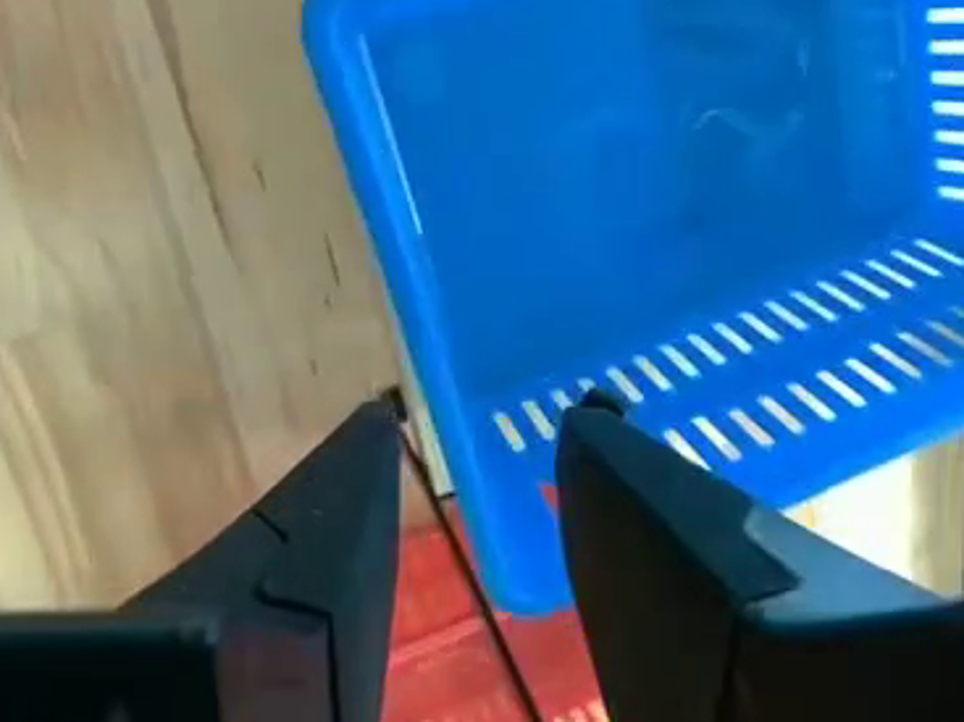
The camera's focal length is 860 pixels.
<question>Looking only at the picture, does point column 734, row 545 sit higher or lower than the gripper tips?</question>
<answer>lower</answer>
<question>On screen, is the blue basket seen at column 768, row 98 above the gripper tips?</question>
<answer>yes</answer>
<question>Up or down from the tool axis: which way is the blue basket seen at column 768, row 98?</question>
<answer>up</answer>
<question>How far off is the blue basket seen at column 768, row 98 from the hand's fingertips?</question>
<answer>approx. 136mm</answer>
